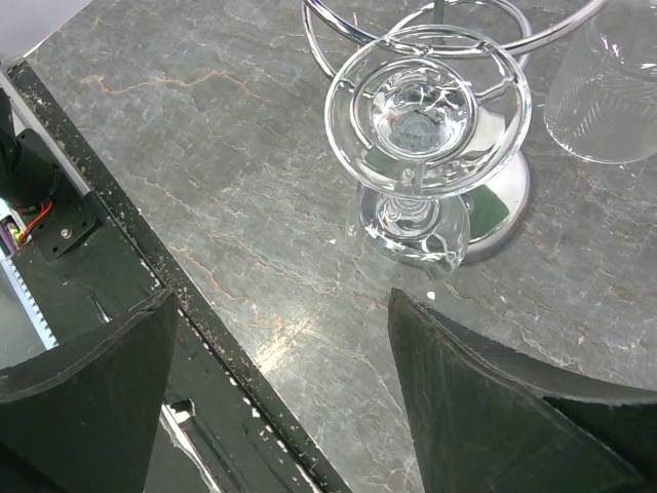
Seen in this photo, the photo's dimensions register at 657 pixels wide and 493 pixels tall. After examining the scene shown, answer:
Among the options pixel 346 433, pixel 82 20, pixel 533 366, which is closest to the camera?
pixel 533 366

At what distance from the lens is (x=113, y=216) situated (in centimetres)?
46.3

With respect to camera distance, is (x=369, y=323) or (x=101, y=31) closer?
(x=369, y=323)

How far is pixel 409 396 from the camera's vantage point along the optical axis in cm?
12.8

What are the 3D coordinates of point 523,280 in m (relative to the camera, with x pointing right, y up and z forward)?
(0.155, -0.028, 0.371)

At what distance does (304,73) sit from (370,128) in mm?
360

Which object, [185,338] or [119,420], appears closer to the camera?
[119,420]

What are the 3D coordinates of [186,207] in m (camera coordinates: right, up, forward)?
(-0.148, 0.040, 0.449)

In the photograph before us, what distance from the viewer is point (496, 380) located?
7.8cm

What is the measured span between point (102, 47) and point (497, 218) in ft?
1.780

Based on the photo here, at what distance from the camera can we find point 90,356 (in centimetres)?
8.4

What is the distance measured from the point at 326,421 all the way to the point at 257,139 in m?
0.288

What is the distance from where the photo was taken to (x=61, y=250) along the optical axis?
1.458 ft

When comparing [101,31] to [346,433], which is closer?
[346,433]

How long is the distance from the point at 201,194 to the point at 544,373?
1.361ft

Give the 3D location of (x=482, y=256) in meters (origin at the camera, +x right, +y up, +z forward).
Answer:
(0.128, -0.008, 0.383)

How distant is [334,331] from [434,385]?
27.5cm

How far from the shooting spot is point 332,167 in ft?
1.443

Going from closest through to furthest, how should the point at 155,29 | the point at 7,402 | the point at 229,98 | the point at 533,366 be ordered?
the point at 7,402
the point at 533,366
the point at 229,98
the point at 155,29

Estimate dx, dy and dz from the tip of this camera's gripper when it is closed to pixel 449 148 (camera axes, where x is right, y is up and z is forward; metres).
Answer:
(0.058, 0.052, 0.012)

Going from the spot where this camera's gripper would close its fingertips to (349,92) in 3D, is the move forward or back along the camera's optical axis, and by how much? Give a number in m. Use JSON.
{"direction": "forward", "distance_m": 0.020}

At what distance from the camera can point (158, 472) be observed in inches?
13.78

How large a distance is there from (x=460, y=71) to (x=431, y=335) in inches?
4.21

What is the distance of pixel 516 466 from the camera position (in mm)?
70

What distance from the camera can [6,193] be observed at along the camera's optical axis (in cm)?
42.9

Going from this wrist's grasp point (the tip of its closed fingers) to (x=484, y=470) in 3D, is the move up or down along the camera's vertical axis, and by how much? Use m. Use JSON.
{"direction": "down", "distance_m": 0.022}

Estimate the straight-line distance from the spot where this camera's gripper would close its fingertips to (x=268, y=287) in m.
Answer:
0.257
